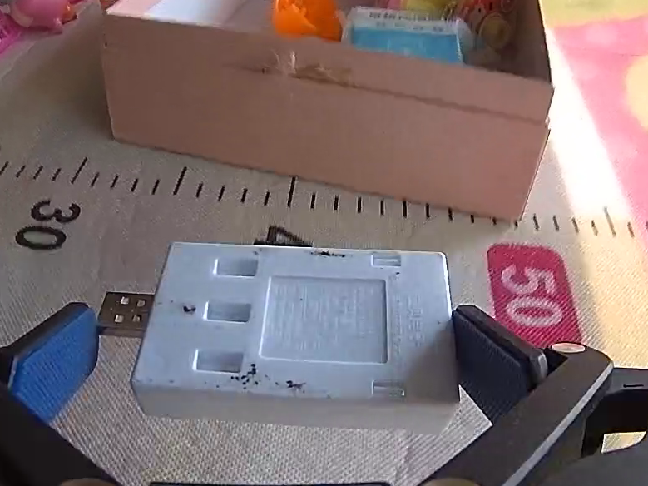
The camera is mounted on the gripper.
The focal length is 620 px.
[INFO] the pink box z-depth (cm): 26.4
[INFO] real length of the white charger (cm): 6.2
